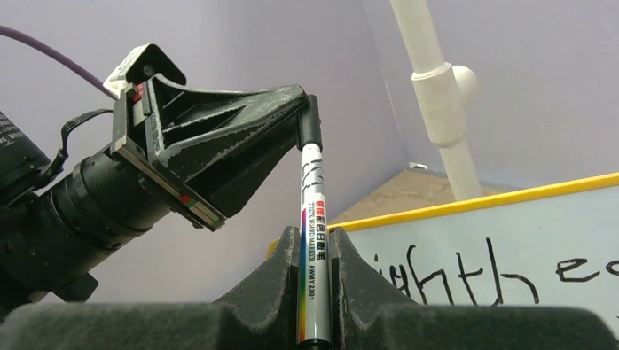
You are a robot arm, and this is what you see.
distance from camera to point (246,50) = 72.6 cm.
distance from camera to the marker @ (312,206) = 15.0 cm.
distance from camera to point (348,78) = 84.1 cm.
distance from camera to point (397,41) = 79.8 cm.
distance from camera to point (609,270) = 20.0 cm.
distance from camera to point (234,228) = 76.4 cm.
